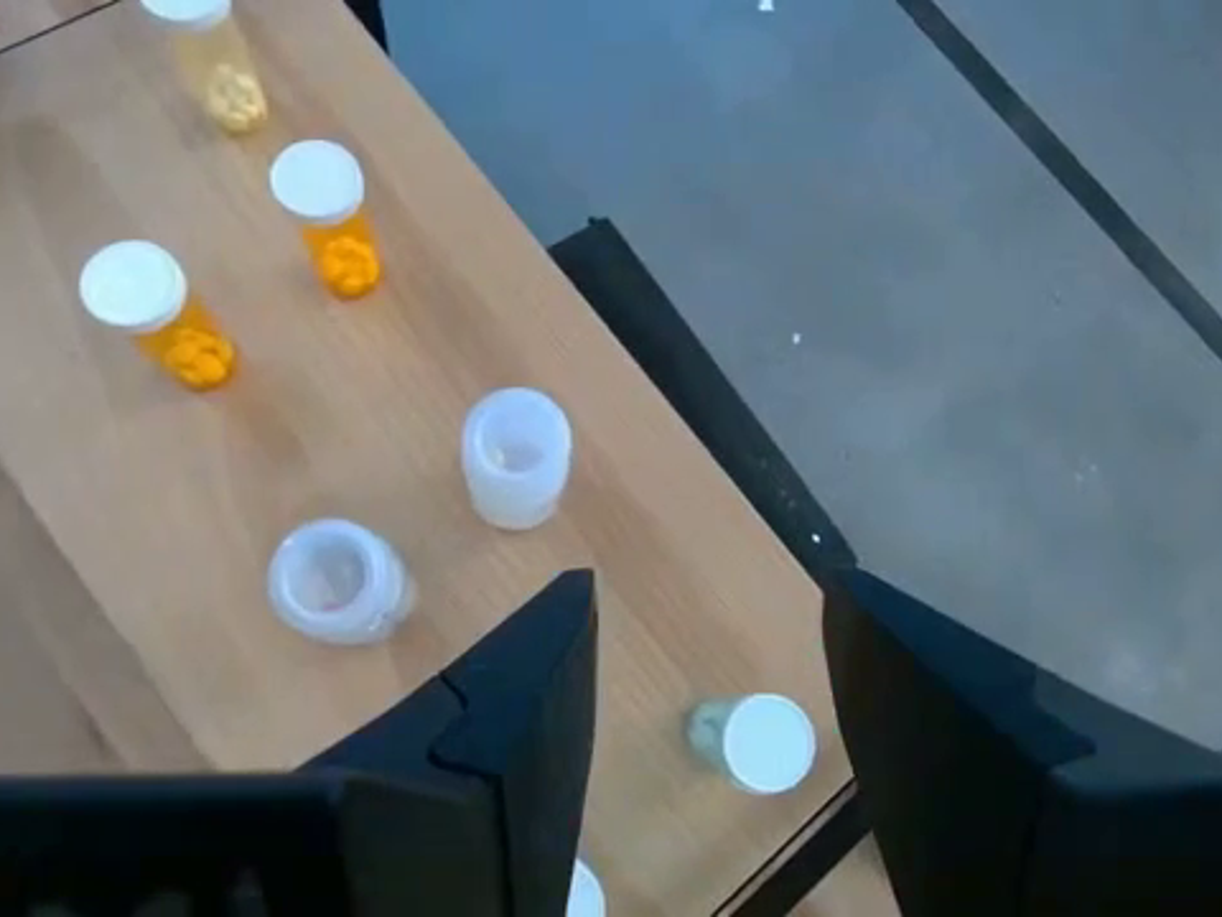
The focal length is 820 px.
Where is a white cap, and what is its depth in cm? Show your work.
Position in the image: (314, 177)
Opposite edges: (271, 182), (362, 182)
Span in pixels = 362 - 271 = 91 px
Real span: about 2.7 cm
Distance from the camera = focal length * real span / span in pixels = 820 * 2.7 / 91 = 24.3 cm
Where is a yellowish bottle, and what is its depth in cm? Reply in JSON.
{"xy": [138, 296], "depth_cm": 23.0}
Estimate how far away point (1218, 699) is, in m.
1.403
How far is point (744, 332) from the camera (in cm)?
144.3
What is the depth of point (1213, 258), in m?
1.669
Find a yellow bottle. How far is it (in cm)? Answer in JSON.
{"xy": [207, 39], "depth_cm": 26.9}
